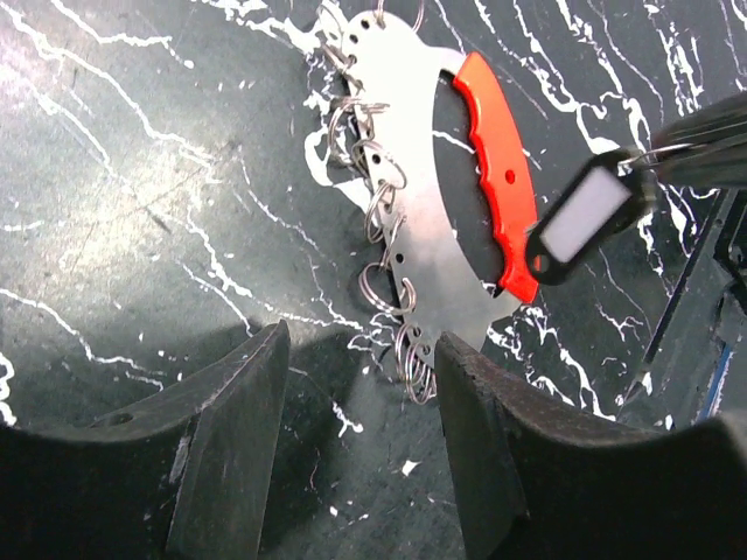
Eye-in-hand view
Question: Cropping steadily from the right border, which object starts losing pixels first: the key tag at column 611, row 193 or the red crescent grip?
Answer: the key tag

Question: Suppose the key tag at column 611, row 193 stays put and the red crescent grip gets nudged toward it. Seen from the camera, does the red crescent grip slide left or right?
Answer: right

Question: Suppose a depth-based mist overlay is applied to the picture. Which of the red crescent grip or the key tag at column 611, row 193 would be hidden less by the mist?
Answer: the key tag

